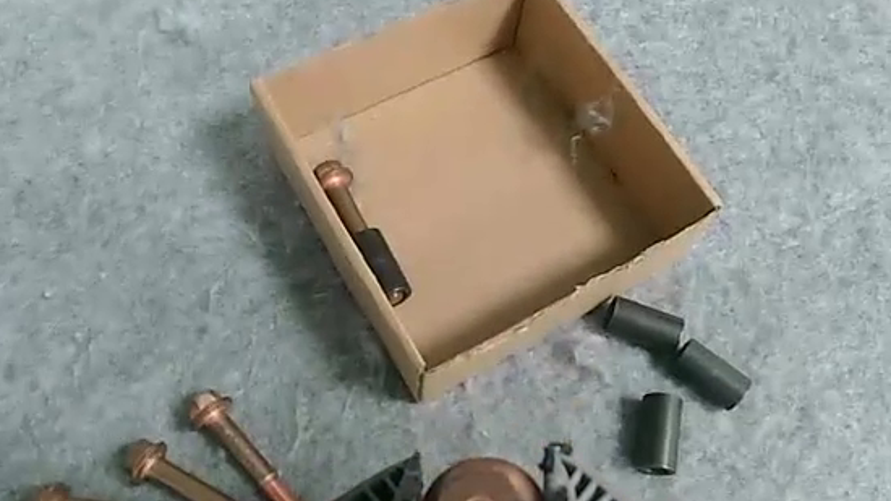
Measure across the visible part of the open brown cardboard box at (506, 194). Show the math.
True size ≈ 15.9 cm
Edge pixels: (409, 19), (575, 318)
Apparent size = √((575 − 409)² + (318 − 19)²) = 342 px
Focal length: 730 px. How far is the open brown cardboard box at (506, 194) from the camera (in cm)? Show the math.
Distance from the camera = focal length × true size / apparent size = 730 × 15.9 / 342 = 33.9 cm
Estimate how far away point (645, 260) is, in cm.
31.6
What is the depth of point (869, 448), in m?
0.345
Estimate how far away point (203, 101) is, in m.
0.374
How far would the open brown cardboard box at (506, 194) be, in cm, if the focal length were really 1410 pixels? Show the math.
Distance from the camera = focal length × true size / apparent size = 1410 × 15.9 / 342 = 65.6 cm
